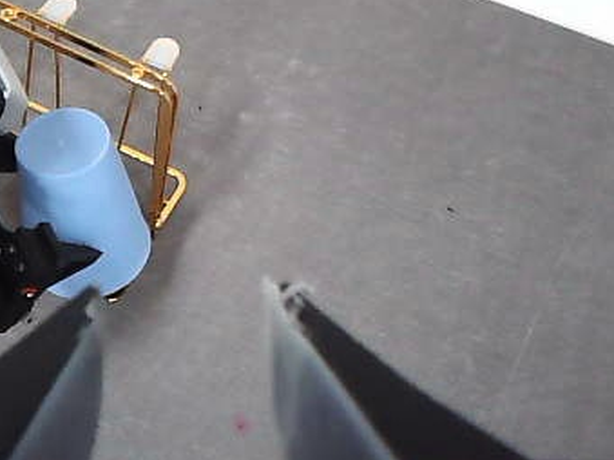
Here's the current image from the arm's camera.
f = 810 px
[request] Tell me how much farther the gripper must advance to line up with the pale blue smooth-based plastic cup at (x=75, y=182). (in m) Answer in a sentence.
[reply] The forward distance from the fingertips along the gripper's axis to the pale blue smooth-based plastic cup at (x=75, y=182) is 0.318 m.
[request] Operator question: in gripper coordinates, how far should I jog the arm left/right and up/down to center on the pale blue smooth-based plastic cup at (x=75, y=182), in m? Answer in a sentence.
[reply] The alignment correction needed for the pale blue smooth-based plastic cup at (x=75, y=182) in the end effector's frame is 0.071 m to the left and 0.113 m down.
